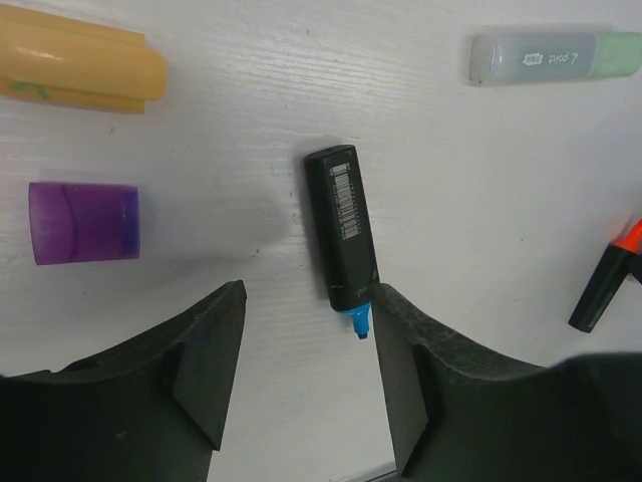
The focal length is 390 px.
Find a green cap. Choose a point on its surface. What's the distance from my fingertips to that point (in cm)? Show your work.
Where the fingertips would meet: at (308, 289), depth ≈ 14.9 cm
Green cap: at (618, 59), depth ≈ 21.1 cm
Ahead = object depth − fingertip depth = 21.1 − 14.9 = 6.2 cm
Right of the fingertips ≈ 16.6 cm
Down from the fingertips ≈ -11.7 cm
Distance = √(ahead² + right² + down²) = √(6.2² + 16.6² + (-11.7)²) = 21.2 cm
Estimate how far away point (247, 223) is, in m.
0.163
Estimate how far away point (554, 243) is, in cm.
27.2
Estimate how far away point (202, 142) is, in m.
0.144
